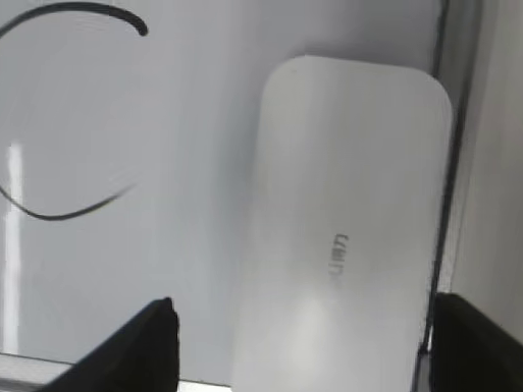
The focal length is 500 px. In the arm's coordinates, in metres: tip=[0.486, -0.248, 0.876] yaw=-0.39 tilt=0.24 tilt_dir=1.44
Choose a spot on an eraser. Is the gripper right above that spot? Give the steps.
Eraser: pixel (334, 245)
Spot straight below the gripper: (307, 281)
Error right in the image ≈ 0.009 m
Error up in the image ≈ 0.012 m
Image right, in the arm's axes = (cos(yaw), sin(yaw)) = (cos(-0.39), sin(-0.39)) = (0.925, -0.380)
Image up, in the arm's axes = (-sin(yaw), cos(yaw)) = (0.380, 0.925)
Move = error right * image right + error up * image up = 0.009 * (0.925, -0.380) + 0.012 * (0.380, 0.925) = (0.013, 0.008) m
New position = tip + move = (0.486, -0.248) + (0.013, 0.008) = (0.499, -0.240) m
Distance to move = sqrt(0.013^2 + 0.008^2) = 0.015 m
Lined up (within 0.02 m)? 0.015 < 0.02, so yes
